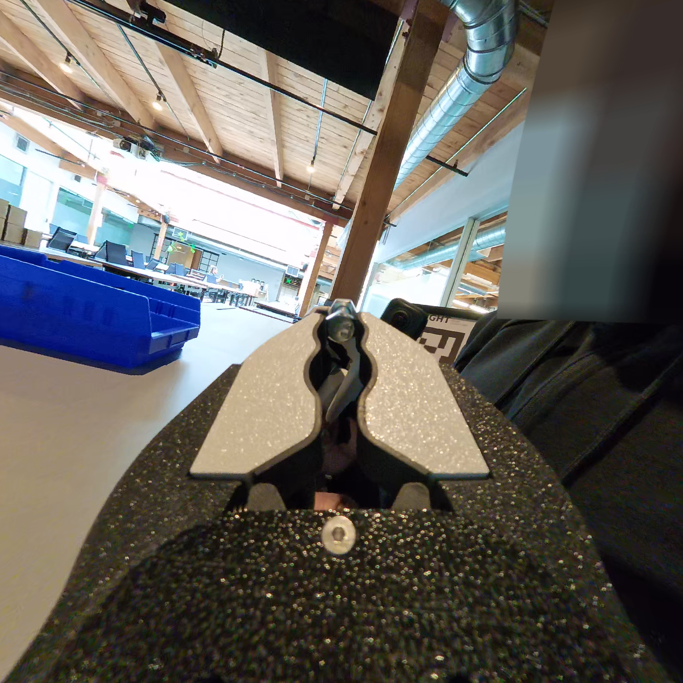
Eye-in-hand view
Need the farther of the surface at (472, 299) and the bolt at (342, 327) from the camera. the surface at (472, 299)
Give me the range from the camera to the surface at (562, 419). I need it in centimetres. around 18.4 cm
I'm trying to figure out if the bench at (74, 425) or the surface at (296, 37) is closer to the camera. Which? the bench at (74, 425)
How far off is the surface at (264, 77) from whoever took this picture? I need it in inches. around 122.5 in
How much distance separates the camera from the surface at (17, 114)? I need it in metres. around 4.935 m
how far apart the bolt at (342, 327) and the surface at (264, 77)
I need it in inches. around 165.9 in
